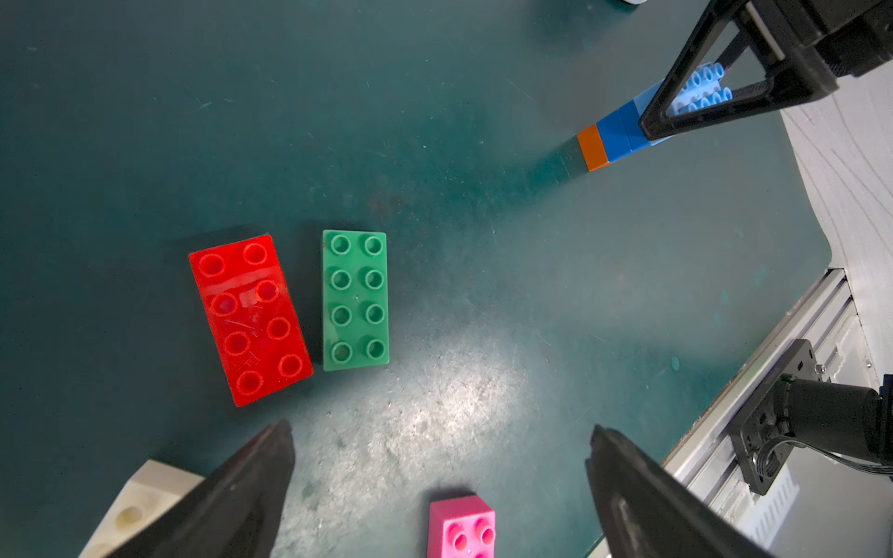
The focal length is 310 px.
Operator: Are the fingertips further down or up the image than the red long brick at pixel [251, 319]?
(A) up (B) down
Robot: B
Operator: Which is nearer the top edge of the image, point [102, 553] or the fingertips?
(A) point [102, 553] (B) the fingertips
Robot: B
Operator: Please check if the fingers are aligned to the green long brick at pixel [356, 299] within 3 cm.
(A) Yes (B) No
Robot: B
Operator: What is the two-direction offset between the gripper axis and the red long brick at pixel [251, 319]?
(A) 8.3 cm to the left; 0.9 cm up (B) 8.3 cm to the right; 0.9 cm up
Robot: A
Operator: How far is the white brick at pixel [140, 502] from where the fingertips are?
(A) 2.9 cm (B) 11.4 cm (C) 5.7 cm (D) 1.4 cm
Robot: B
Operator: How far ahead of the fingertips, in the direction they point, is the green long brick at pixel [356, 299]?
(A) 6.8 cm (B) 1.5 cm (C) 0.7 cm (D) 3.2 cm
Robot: A
